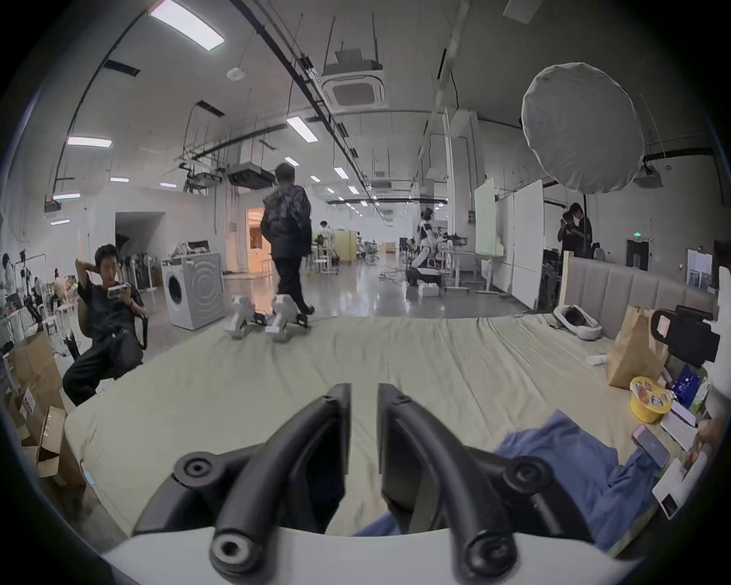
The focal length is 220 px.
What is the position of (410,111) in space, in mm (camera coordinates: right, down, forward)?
(1282, -5213, 4645)

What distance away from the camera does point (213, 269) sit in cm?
215.8

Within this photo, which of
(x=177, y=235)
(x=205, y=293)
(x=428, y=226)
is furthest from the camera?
(x=177, y=235)

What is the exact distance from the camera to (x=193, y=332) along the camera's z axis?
1.891m

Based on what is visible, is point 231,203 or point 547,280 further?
point 231,203

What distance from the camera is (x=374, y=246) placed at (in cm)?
679.3

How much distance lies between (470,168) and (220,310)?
665.0cm

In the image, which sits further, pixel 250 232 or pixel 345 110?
pixel 250 232

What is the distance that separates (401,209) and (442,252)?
3152mm

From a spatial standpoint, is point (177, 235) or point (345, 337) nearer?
point (345, 337)

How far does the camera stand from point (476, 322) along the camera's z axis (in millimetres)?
962

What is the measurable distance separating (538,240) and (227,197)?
8.388m

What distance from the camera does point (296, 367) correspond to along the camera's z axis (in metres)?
0.631

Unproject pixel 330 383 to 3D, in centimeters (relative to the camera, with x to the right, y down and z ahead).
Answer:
(-9.6, 24.6, 55.5)

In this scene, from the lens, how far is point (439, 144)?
5.534 meters

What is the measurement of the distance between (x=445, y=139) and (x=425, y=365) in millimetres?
7171

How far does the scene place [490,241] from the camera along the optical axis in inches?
139.33

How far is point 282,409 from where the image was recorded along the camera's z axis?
43.9 cm

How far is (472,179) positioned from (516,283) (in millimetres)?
3806

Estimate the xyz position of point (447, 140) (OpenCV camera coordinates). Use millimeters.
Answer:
(2425, -4503, 5018)

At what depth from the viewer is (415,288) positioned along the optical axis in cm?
411.8

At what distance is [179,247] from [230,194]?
19.172ft

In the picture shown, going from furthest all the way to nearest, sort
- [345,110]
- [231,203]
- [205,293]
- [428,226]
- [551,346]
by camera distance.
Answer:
[231,203]
[428,226]
[345,110]
[205,293]
[551,346]
